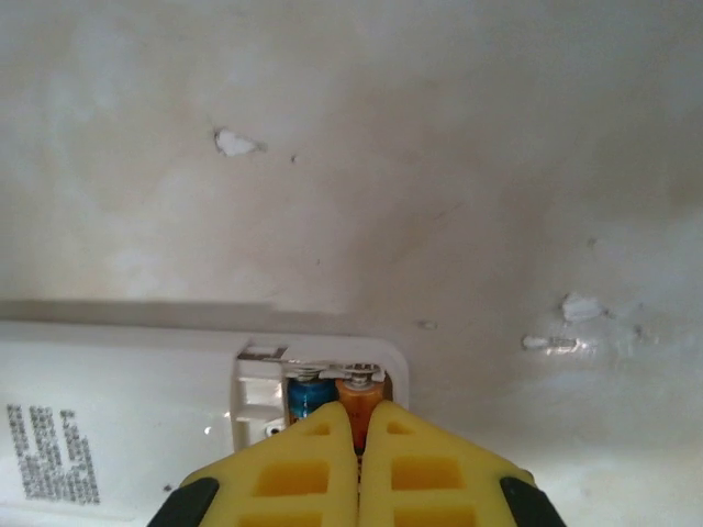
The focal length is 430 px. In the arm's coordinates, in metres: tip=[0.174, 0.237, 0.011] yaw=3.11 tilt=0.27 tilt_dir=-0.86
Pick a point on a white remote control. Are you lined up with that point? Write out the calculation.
White remote control: at (122, 422)
Going straight down, the gripper lands at: (362, 404)
Offset right in the picture ≈ -0.050 m
Offset up in the picture ≈ 0.001 m
Picture right, in the arm's axes = (cos(yaw), sin(yaw)) = (cos(3.11), sin(3.11)) = (-1.000, 0.032)
Picture up, in the arm's axes = (-sin(yaw), cos(yaw)) = (-0.032, -1.000)
Move = offset right × picture right + offset up × picture up = -0.050 × (-1.000, 0.032) + 0.001 × (-0.032, -1.000) = (0.050, -0.003) m
Target = tip + move = (0.174, 0.237) + (0.050, -0.003) = (0.224, 0.234) m
Length of the move = √(0.050² + (-0.003)²) = 0.050 m
Lined up (within 0.02 m)? 0.050 ≥ 0.02, so no
